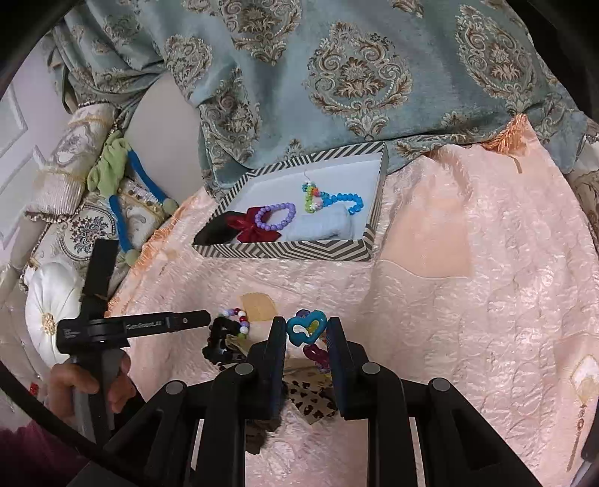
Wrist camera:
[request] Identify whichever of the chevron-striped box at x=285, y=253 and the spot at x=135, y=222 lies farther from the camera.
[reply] the spot at x=135, y=222
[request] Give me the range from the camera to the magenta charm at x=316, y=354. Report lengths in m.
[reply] 0.124m
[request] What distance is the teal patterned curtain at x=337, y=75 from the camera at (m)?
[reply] 0.329m
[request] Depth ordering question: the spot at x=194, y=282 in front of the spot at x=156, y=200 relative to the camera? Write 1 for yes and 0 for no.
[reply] 1
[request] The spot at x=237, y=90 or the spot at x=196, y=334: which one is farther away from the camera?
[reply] the spot at x=237, y=90
